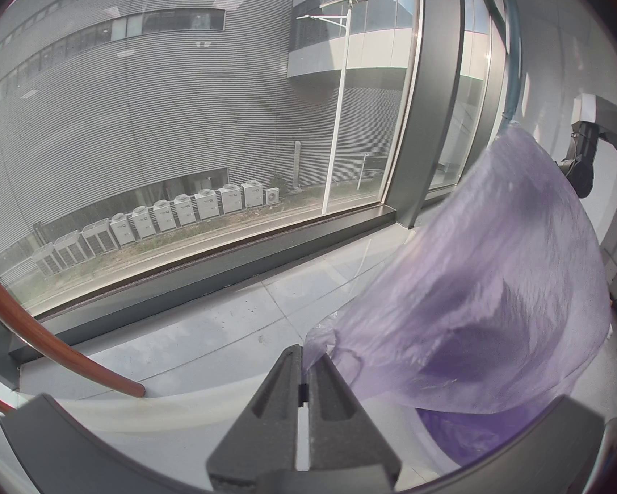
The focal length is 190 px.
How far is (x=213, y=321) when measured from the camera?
34.9 cm

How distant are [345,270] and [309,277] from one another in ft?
0.347

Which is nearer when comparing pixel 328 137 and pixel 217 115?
pixel 217 115

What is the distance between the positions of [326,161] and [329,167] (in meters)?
0.023

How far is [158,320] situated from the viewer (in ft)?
1.046

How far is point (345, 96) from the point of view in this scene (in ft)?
1.383

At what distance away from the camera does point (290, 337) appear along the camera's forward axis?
0.349 metres

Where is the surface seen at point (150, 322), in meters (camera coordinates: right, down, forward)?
(-0.342, 0.162, 0.310)

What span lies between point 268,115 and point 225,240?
0.304m

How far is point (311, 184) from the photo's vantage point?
521 mm

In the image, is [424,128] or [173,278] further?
[424,128]

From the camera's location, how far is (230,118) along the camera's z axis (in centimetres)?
30.3

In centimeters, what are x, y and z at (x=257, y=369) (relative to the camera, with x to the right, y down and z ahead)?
(-8.9, 21.7, 29.1)

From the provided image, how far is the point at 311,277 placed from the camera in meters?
0.486

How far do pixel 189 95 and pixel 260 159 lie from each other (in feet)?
0.641

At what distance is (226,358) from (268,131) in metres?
0.465

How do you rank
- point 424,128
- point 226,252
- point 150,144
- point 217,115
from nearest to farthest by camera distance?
point 150,144, point 217,115, point 226,252, point 424,128

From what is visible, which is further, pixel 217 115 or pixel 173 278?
pixel 173 278

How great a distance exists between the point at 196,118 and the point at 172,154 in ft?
0.257

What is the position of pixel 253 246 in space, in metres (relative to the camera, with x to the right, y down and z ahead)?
(-0.140, -0.002, 0.471)

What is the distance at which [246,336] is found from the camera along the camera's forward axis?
336 millimetres

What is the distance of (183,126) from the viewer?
25.8cm

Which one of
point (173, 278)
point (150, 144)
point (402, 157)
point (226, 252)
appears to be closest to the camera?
point (150, 144)
